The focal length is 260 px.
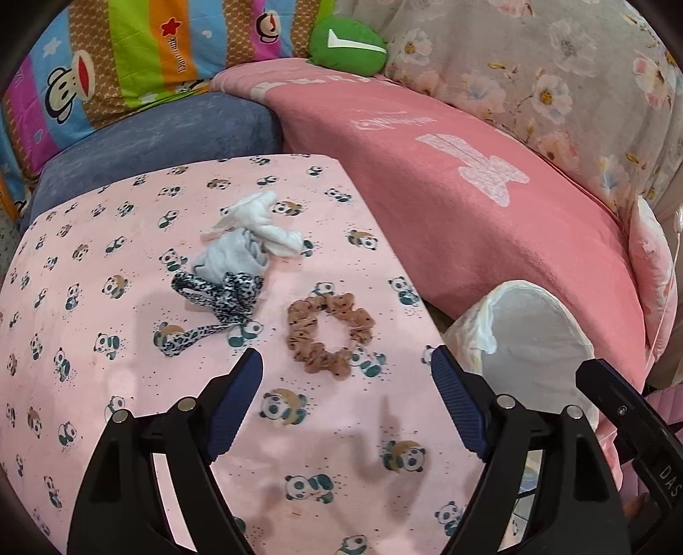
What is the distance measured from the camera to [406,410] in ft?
0.62

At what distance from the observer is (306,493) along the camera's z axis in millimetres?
138

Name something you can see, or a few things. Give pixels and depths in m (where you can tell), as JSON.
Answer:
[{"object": "floral cover", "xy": [555, 73]}, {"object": "pink blanket", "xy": [448, 201], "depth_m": 0.372}]

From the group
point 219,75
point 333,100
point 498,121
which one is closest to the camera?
point 333,100

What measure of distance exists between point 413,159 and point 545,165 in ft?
1.97

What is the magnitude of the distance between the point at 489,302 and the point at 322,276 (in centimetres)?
17.8

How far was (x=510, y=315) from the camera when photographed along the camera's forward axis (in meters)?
0.33

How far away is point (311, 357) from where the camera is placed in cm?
19.3

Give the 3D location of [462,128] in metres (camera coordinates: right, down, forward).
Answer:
(0.319, -0.418, 0.590)

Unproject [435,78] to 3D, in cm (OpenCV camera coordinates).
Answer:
(35.5, -81.4, 78.8)

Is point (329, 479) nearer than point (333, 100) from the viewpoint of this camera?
Yes

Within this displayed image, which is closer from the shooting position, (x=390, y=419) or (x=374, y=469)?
(x=374, y=469)

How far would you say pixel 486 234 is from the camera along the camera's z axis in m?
0.35

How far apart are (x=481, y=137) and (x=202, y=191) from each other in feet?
2.27

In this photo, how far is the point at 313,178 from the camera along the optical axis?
36.0cm

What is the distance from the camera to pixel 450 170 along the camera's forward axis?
374 mm

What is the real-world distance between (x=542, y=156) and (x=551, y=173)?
173 mm

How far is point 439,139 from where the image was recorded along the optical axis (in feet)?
1.53
